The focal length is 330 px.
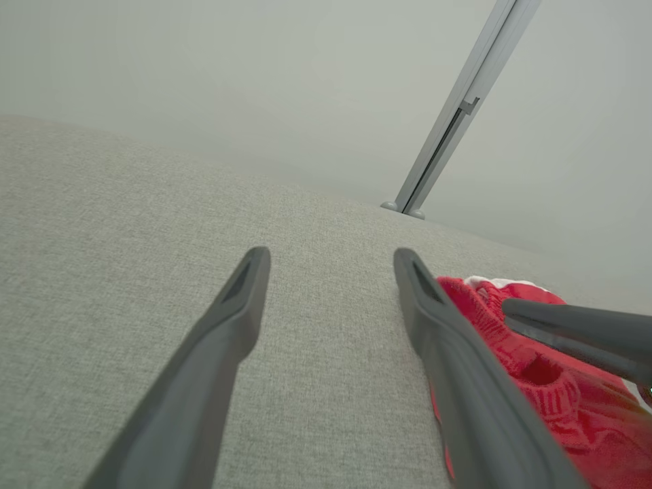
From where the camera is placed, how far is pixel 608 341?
0.14m

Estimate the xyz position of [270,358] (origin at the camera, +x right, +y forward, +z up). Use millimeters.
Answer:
(-34, 205, -70)

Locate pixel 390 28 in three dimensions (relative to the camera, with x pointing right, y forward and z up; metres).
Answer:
(0.110, 0.548, 0.370)

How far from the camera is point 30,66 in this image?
597 millimetres

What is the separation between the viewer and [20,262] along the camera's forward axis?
0.21 m

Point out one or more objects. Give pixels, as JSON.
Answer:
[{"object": "garment", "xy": [589, 421]}]

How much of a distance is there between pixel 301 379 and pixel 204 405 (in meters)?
0.15

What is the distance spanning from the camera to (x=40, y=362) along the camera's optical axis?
168 mm

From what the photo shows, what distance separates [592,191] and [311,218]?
2.410ft

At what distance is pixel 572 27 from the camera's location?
20.98 inches

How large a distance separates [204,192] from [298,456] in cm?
25.0

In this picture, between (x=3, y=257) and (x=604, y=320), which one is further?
(x=3, y=257)

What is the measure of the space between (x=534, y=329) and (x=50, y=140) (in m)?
0.45

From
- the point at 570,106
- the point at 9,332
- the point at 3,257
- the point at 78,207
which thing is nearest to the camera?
the point at 9,332

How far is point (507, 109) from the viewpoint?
0.62 metres

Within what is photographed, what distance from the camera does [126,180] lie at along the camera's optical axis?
12.11 inches

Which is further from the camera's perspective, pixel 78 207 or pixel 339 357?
pixel 78 207

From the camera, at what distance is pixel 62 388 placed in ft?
0.53
